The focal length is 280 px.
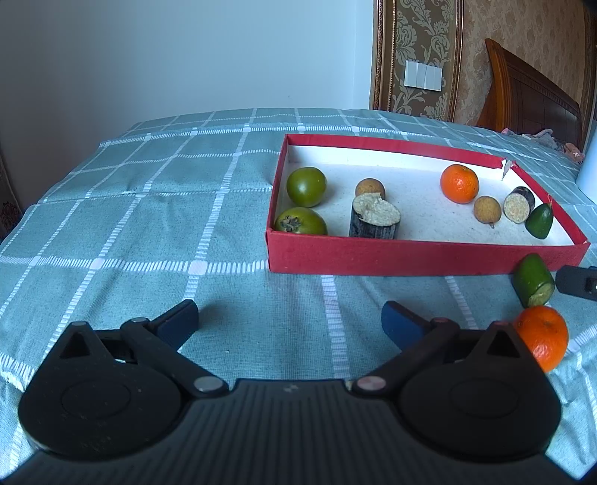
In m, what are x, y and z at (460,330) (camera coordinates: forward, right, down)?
(0.084, 0.062, 0.034)

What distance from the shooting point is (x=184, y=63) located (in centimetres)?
61.5

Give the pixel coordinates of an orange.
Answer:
[545, 338]

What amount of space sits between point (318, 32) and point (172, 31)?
413mm

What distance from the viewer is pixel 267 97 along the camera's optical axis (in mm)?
742

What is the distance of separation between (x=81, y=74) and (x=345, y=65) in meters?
0.790

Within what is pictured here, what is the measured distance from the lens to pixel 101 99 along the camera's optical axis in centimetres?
58.6

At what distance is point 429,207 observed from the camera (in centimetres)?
24.2

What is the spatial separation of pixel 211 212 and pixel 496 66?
4.104 ft

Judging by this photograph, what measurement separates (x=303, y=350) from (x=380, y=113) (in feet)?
1.804

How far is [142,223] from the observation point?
224 millimetres

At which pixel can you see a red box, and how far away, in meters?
(392, 257), 0.161 meters

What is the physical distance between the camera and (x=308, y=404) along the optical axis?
0.175ft

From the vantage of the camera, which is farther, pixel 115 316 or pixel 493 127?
pixel 493 127

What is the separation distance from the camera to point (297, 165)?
305mm

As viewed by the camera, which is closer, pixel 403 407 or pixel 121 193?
pixel 403 407

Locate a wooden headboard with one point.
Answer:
[530, 93]

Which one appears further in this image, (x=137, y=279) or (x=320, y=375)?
(x=137, y=279)

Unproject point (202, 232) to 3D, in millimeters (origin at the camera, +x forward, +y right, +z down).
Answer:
(214, -70, -3)

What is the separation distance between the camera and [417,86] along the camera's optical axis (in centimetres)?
74.7
